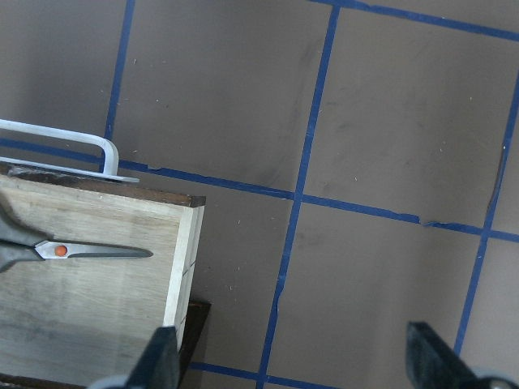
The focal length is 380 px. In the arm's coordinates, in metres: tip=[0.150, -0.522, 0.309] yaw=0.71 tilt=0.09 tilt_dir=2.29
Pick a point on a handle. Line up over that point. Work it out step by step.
Handle: at (11, 253)
Spot straight below the gripper: (273, 237)
Offset right in the image ≈ -0.241 m
Offset up in the image ≈ 0.008 m (measured in the arm's xy plane; from this camera angle, the point appears below the landing spot)
Image right, in the arm's axes = (cos(yaw), sin(yaw)) = (cos(0.71), sin(0.71)) = (0.758, 0.652)
Image up, in the arm's axes = (-sin(yaw), cos(yaw)) = (-0.652, 0.758)
Move = offset right × image right + offset up × image up = -0.241 × (0.758, 0.652) + 0.008 × (-0.652, 0.758) = (-0.188, -0.151) m
New position = tip + move = (0.150, -0.522) + (-0.188, -0.151) = (-0.038, -0.673) m
Length of the move = √((-0.188)² + (-0.151)²) = 0.241 m
Already lined up (within 0.02 m)? 0.241 ≥ 0.02, so no
